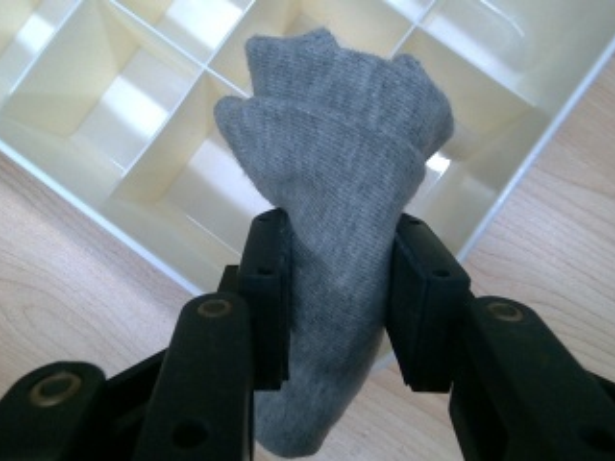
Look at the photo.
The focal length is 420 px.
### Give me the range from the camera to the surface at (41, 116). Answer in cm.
About 18.9cm

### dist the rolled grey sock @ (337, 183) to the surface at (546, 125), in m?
About 0.091m

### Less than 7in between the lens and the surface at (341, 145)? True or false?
True

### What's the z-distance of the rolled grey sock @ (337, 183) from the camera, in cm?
About 8.5cm

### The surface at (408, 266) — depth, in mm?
About 81mm

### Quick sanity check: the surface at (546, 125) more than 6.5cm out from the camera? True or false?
True

